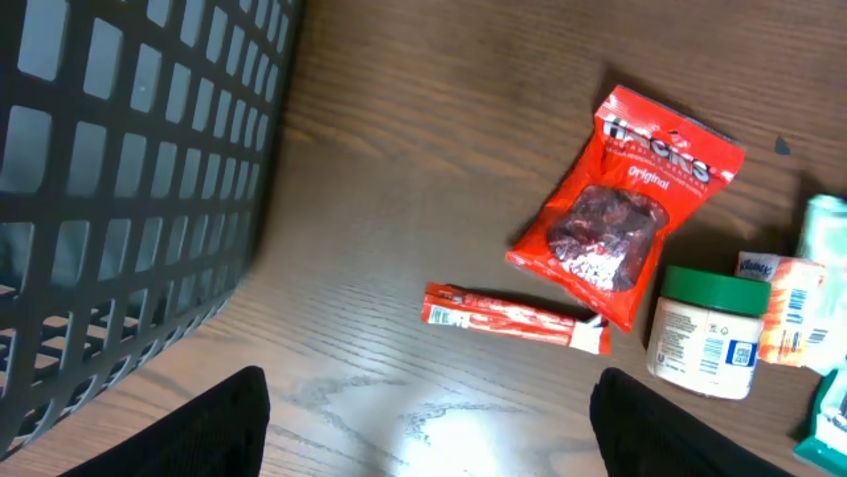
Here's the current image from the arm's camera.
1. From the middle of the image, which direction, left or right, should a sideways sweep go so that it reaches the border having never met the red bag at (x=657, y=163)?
Left
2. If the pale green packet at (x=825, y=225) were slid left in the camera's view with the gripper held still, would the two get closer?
Yes
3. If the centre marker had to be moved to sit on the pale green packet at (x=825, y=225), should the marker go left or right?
Right
